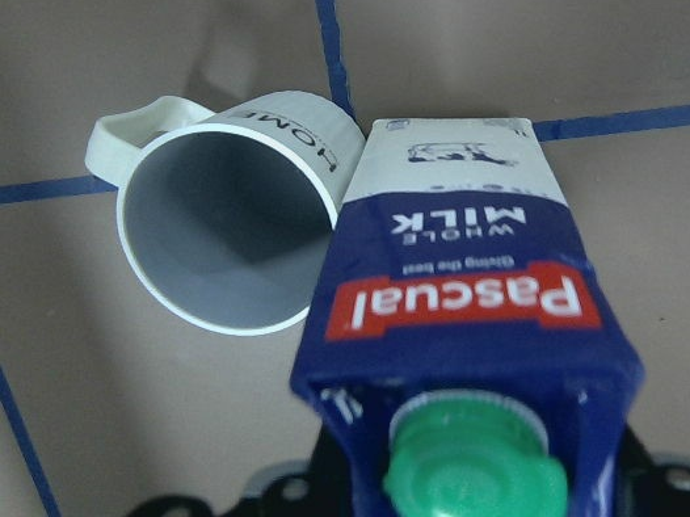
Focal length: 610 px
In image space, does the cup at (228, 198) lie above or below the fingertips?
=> Above.
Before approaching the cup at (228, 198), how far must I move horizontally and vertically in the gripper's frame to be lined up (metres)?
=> Left 0.108 m; up 0.043 m.
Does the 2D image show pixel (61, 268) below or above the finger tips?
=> Above.
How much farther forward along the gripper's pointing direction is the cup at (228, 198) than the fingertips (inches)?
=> 5.8 in.
